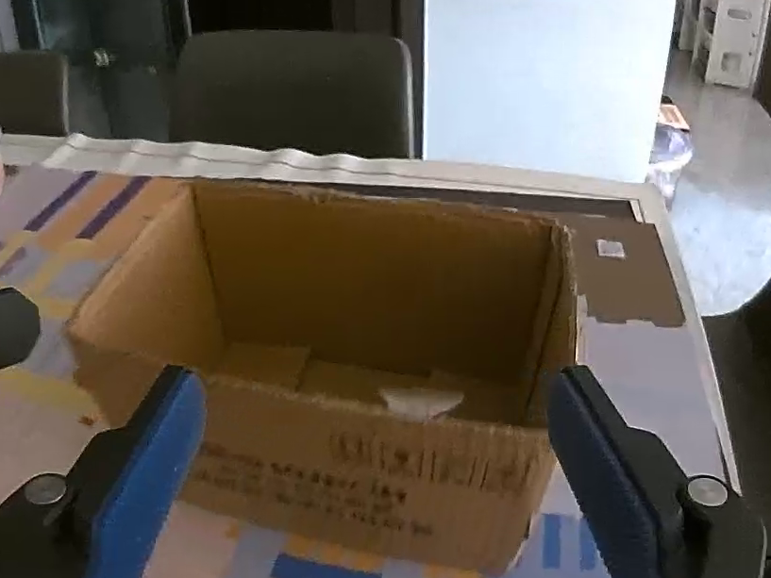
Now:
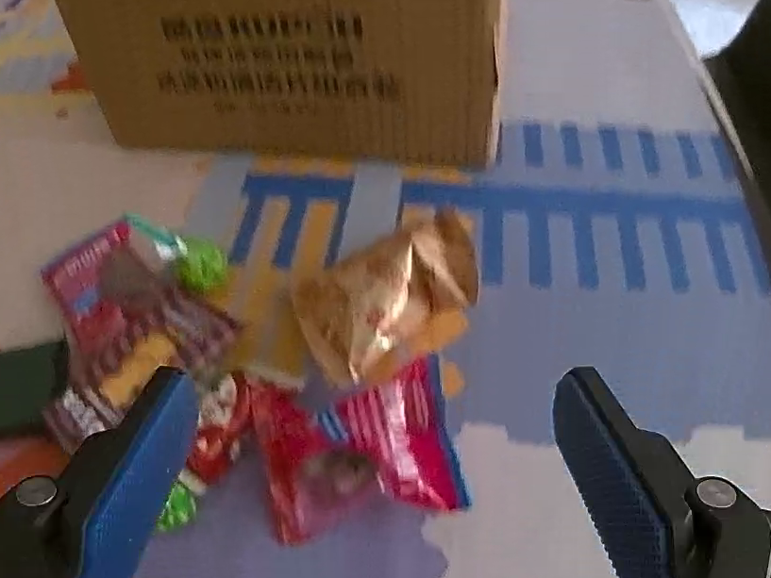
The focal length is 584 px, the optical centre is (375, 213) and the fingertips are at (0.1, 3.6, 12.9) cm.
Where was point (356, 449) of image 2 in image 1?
out of view
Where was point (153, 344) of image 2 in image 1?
out of view
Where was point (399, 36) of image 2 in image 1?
[441, 507]
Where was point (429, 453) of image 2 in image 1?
out of view
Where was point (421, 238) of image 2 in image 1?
out of view
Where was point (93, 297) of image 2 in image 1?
out of view
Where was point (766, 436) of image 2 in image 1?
out of view
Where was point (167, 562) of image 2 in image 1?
out of view
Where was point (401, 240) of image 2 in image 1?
out of view
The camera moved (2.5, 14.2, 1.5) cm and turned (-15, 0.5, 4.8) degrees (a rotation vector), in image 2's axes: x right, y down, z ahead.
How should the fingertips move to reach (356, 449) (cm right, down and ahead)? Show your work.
Same point in image 1: out of view, so can't triangulate
Depth ~ 18.6 cm
Right of the camera ~ -0.6 cm
Down from the camera ~ 8.0 cm
Offset = (right, down, depth) - fingertips = (-0.6, 8.0, 18.6) - (0.1, 3.6, 12.9) = (-0.7, 4.4, 5.7) cm
Is that point where the fingertips would close? no
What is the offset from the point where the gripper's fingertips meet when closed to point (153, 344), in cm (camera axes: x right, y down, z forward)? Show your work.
Same point in image 1: out of view, so can't triangulate
Depth ~ 22.9 cm
Right of the camera ~ -9.4 cm
Down from the camera ~ 5.5 cm
Offset = (right, down, depth) - fingertips = (-9.4, 5.5, 22.9) - (0.1, 3.6, 12.9) = (-9.5, 1.9, 10.0) cm
Is that point where the fingertips would close? no
